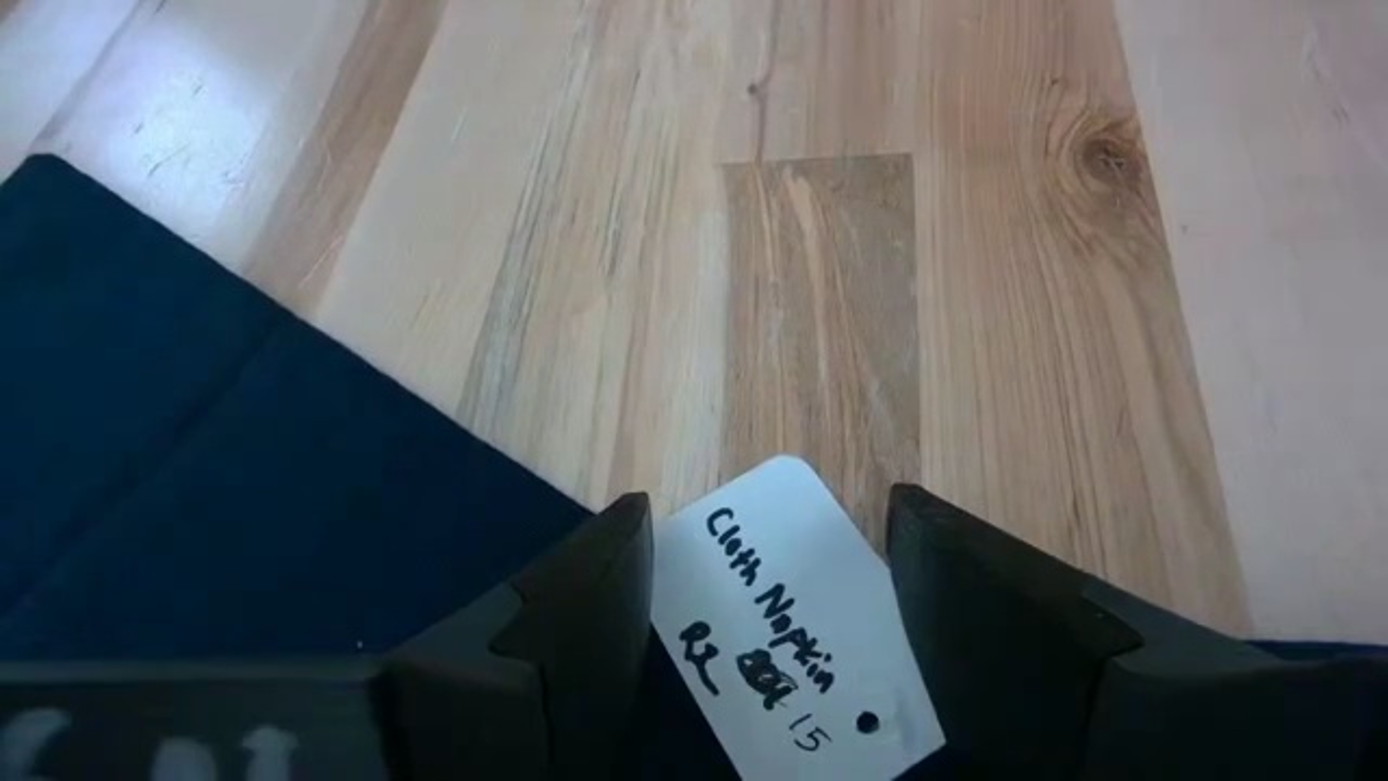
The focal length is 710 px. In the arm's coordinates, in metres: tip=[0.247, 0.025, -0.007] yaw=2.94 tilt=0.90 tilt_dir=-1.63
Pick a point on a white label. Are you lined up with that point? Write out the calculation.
White label: at (784, 619)
Going straight down, the gripper lands at: (768, 527)
Offset right in the picture ~ 0.002 m
Offset up in the picture ~ -0.015 m
Picture right, in the arm's axes = (cos(yaw), sin(yaw)) = (cos(2.94), sin(2.94)) = (-0.980, 0.200)
Picture up, in the arm's axes = (-sin(yaw), cos(yaw)) = (-0.200, -0.980)
Move = offset right * picture right + offset up * picture up = 0.002 * (-0.980, 0.200) + (-0.015) * (-0.200, -0.980) = (0.001, 0.015) m
Target = tip + move = (0.247, 0.025) + (0.001, 0.015) = (0.248, 0.040) m
Distance to move = sqrt(0.001**2 + 0.015**2) = 0.015 m
Lined up (within 0.02 m)? 0.015 < 0.02, so yes
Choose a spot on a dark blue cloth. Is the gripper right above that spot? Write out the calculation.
Dark blue cloth: at (196, 456)
Going straight down, the gripper lands at: (768, 527)
Offset right in the picture ~ -0.120 m
Offset up in the picture ~ 0.024 m
Picture right, in the arm's axes = (cos(yaw), sin(yaw)) = (cos(2.94), sin(2.94)) = (-0.980, 0.200)
Picture up, in the arm's axes = (-sin(yaw), cos(yaw)) = (-0.200, -0.980)
Move = offset right * picture right + offset up * picture up = -0.120 * (-0.980, 0.200) + 0.024 * (-0.200, -0.980) = (0.113, -0.048) m
Target = tip + move = (0.247, 0.025) + (0.113, -0.048) = (0.360, -0.023) m
Distance to move = sqrt(0.113**2 + (-0.048)**2) = 0.123 m
Lined up (within 0.02 m)? 0.123 >= 0.02, so no
